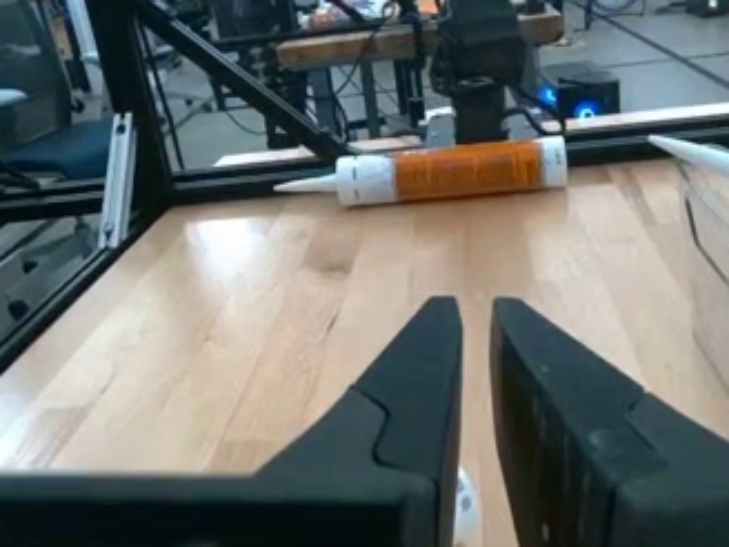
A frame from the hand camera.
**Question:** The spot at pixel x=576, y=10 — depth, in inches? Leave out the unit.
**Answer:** 181

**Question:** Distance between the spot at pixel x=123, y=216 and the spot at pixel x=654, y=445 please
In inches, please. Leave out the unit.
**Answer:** 28

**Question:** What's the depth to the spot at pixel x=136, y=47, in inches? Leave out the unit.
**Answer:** 29

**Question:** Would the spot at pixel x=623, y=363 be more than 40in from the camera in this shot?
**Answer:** Nope.

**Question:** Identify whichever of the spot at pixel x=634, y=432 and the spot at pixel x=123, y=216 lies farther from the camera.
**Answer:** spot at pixel x=123, y=216

